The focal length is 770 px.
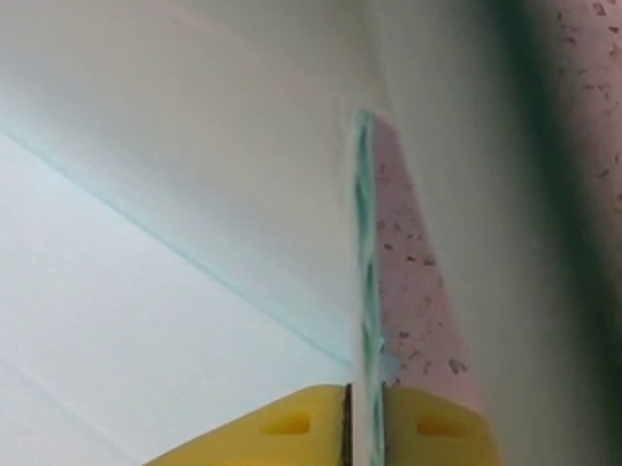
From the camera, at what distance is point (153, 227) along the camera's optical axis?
0.20 metres

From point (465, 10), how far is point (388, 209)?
0.07m

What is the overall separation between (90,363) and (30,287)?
0.99 inches

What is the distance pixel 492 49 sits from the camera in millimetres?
214

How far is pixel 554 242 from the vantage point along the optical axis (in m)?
0.20

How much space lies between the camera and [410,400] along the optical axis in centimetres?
8.8

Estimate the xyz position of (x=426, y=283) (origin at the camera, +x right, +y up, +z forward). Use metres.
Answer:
(0.029, -0.012, 0.192)

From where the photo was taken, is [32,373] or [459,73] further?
[459,73]

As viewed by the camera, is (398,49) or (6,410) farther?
(398,49)

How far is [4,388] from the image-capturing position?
18.8 centimetres

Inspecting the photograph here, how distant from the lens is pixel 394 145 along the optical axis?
20.5 centimetres

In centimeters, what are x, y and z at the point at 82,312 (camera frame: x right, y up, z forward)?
(-5.5, -1.9, 19.3)

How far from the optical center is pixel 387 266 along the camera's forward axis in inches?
7.63

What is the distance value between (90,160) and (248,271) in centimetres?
4.8

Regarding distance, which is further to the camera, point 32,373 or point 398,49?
point 398,49

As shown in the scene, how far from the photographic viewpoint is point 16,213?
0.20 meters

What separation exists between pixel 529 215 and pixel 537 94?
0.04 metres

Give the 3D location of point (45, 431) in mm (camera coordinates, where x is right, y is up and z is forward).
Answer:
(-61, -45, 184)

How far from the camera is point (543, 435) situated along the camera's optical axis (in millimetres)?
181

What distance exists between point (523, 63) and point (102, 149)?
117 mm

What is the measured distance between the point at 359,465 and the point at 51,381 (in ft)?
0.44
